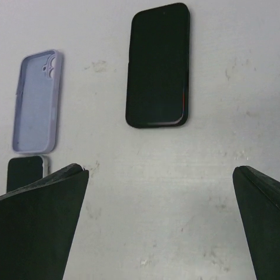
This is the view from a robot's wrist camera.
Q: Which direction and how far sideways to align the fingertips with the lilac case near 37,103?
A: Probably 18.2 cm to the left.
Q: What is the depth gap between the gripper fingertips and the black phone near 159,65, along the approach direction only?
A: About 17.7 cm.
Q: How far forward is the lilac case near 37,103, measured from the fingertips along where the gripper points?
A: That'd be 19.7 cm.
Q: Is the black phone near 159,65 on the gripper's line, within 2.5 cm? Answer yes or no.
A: no
